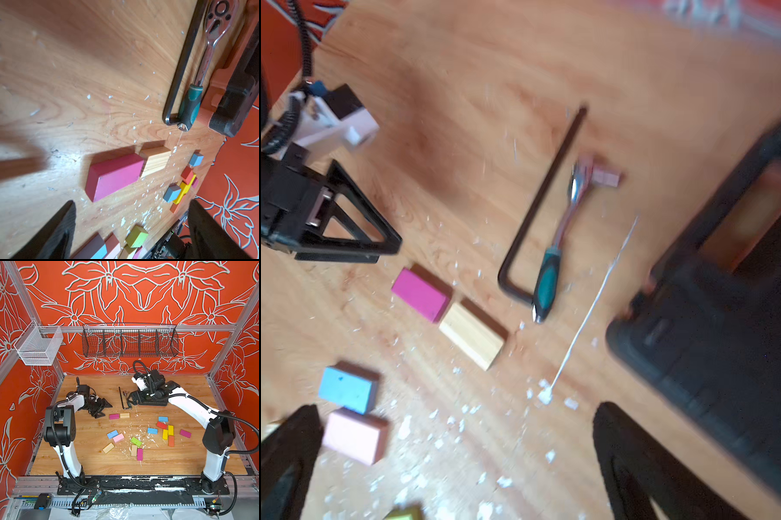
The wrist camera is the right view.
> Camera-to-black case seen at (772, 292) range? Answer in a sentence.
From the viewpoint of this photo, the black case seen at (772, 292) is 22.1 centimeters away.
> How far are the black case seen at (772, 292) and point (443, 124) from each other? Reply in plain English.
Straight-line distance, the black case seen at (772, 292) to point (443, 124): 33.2 centimeters.
> please estimate depth for point (514, 372)
Answer in a sentence.
The estimated depth of point (514, 372) from the camera is 27.8 centimeters.
> distance camera point (298, 122)
Answer in a sentence.
From the viewpoint of this photo, point (298, 122) is 18.4 centimeters away.
> Checking: how far is the ratchet seen at (550, 265) from point (516, 282)? Answer in a sentence.
The distance from the ratchet seen at (550, 265) to point (516, 282) is 4.2 centimeters.
> Work out how much farther point (443, 124) lies from the camera than the ratchet seen at (550, 265) does. Answer in a sentence.
The range offset of point (443, 124) beyond the ratchet seen at (550, 265) is 7.7 centimeters.
> point (401, 409) further than 10 centimeters from cam
Reply YES or NO.
YES.
